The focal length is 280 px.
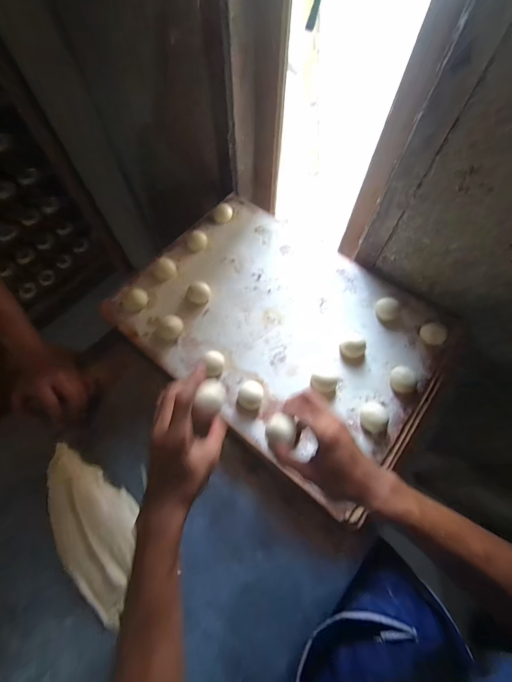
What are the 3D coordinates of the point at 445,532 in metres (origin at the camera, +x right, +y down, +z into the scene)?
(0.194, 0.196, 0.291)

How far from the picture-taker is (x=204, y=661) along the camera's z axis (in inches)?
15.94

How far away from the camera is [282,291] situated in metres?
0.58

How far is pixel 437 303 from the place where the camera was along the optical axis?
562mm

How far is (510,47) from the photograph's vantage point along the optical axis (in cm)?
29.8

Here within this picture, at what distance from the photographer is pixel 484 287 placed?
491 mm

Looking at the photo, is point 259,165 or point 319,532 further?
point 259,165

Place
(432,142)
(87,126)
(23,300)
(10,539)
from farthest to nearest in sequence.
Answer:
(23,300), (87,126), (10,539), (432,142)

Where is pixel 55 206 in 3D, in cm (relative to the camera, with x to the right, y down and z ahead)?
(-92.5, -61.8, 131.1)

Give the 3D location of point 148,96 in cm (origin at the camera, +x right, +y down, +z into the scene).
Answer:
(-25.6, -58.3, 67.8)

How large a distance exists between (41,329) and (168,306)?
1.29 metres

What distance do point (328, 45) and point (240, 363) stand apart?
568 millimetres

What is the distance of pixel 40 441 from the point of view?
50.4cm

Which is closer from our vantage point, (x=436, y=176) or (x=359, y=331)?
(x=436, y=176)

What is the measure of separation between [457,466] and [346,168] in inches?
38.26

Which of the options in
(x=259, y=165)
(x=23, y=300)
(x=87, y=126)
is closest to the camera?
(x=259, y=165)

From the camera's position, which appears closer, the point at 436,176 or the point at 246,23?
the point at 436,176

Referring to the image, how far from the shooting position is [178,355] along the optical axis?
0.52 metres

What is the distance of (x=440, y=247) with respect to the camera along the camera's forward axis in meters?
0.49

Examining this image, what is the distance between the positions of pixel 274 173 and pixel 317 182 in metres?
0.12

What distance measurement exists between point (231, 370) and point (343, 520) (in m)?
0.29

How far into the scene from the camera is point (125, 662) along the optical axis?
25.3 centimetres

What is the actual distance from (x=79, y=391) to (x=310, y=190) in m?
0.67
